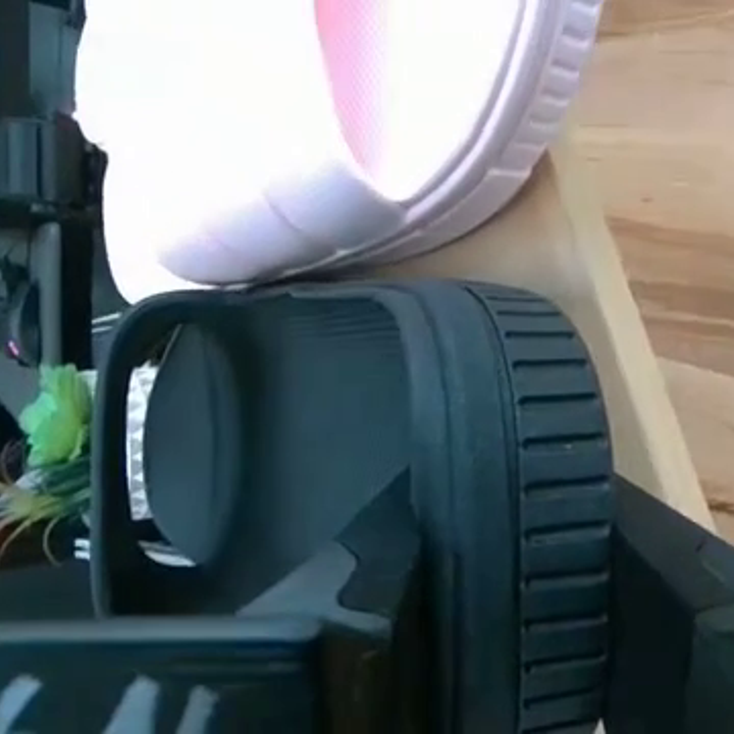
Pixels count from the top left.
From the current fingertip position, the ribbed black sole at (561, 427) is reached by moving 0.4 cm to the right, 2.0 cm up and 2.2 cm back.
